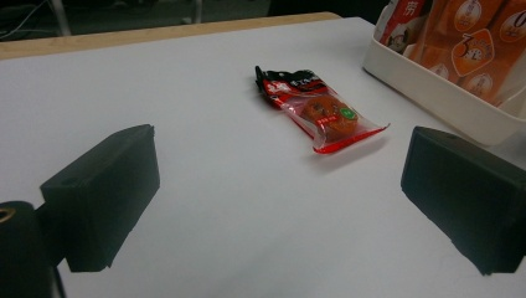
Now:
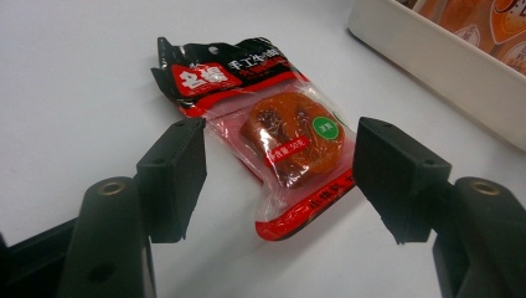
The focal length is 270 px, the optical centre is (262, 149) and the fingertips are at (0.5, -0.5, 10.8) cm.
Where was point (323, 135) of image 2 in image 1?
[346, 116]
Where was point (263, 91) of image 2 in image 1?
[312, 95]
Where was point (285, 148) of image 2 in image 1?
[326, 119]
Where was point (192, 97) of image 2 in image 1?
[275, 95]
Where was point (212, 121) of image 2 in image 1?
[287, 107]
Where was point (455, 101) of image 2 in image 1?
[434, 111]
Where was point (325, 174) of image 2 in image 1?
[347, 134]
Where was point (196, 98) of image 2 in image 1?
[277, 96]
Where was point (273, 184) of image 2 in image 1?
[320, 134]
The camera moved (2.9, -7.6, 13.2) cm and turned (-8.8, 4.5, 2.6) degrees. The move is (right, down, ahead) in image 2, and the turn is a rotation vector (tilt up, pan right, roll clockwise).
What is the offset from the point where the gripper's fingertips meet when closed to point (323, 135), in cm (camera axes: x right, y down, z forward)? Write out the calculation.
Match in image 1: (346, 116)
Lens distortion: small
Without the rotation = (346, 116) rotated by (8.8, -4.5, -2.6) degrees = (323, 71)
Disparity in y = 71 − 135 = -64 px
Pixels from centre = 71 − 149 = -78 px
Depth = (focal length × move down − pixels from centre × move ahead) ÷ disparity = (270 × (-7.6) − (-78) × 13.2) ÷ (-64) = (-2052 − (-1029.6)) ÷ (-64) = -1022.4 ÷ (-64) = 16.0 cm
Right of the camera = (x − centre x) × depth ÷ focal length = (323 − 262) × 16.0 ÷ 270 = 3.6 cm
Down from the camera = (y − centre y) × depth ÷ focal length = (135 − 149) × 16.0 ÷ 270 = -0.8 cm
Offset = (right, down, depth) − fingertips = (3.6, -0.8, 16.0) − (0.5, -0.5, 10.8) = (3.1, -0.3, 5.2) cm
Would the fingertips close on that exact spot? no
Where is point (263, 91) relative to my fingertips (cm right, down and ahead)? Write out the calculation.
Match in image 1: (312, 95)
Lens distortion: small
Without the rotation = (312, 95) rotated by (8.8, -4.5, -2.6) degrees = (288, 49)
Disparity in y = 49 − 91 = -42 px
Pixels from centre = 49 − 149 = -100 px
Depth = (focal length × move down − pixels from centre × move ahead) ÷ disparity = (270 × (-7.6) − (-100) × 13.2) ÷ (-42) = (-2052 − (-1320)) ÷ (-42) = -732 ÷ (-42) = 17.4 cm
Right of the camera = (x − centre x) × depth ÷ focal length = (263 − 262) × 17.4 ÷ 270 = 0.1 cm
Down from the camera = (y − centre y) × depth ÷ focal length = (91 − 149) × 17.4 ÷ 270 = -3.7 cm
Offset = (right, down, depth) − fingertips = (0.1, -3.7, 17.4) − (0.5, -0.5, 10.8) = (-0.4, -3.2, 6.6) cm
Would the fingertips close on that exact spot? no
